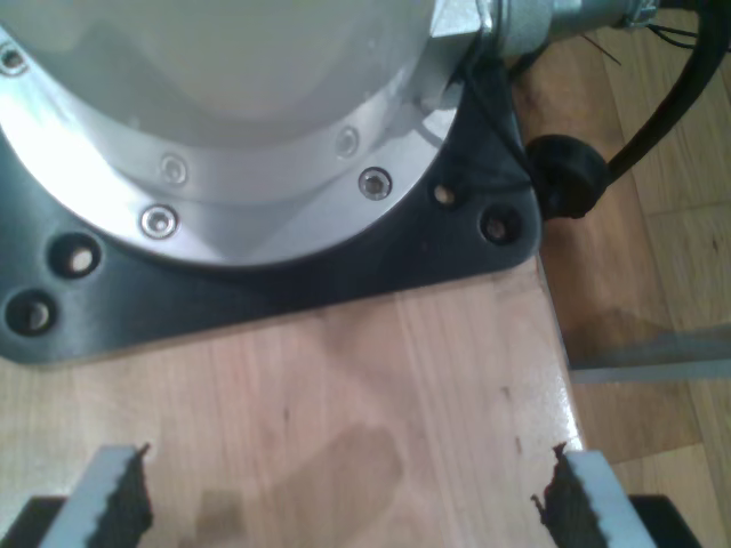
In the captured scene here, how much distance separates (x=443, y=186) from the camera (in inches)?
7.62

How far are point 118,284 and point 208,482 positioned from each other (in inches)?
2.15

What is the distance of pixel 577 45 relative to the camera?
1.033m

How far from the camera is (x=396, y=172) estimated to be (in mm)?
181

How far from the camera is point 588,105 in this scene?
1022 mm

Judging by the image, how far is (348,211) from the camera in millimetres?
177

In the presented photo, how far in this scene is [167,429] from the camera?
177 mm

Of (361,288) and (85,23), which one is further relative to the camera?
(361,288)

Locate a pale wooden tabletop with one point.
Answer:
[377, 387]

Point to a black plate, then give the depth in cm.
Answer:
[286, 280], 18.2 cm

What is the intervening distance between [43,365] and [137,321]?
26 mm

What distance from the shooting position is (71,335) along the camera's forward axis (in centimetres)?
17.2

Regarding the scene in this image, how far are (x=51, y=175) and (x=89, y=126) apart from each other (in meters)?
0.031

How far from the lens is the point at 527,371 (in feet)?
0.634

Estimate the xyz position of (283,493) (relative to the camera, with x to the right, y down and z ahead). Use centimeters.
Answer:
(-2.1, 5.5, 17.9)

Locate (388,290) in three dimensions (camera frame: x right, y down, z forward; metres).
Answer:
(0.006, 0.003, 0.186)

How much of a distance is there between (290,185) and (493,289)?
6.6cm

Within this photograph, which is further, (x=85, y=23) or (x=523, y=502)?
(x=523, y=502)

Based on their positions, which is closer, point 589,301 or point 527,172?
point 527,172
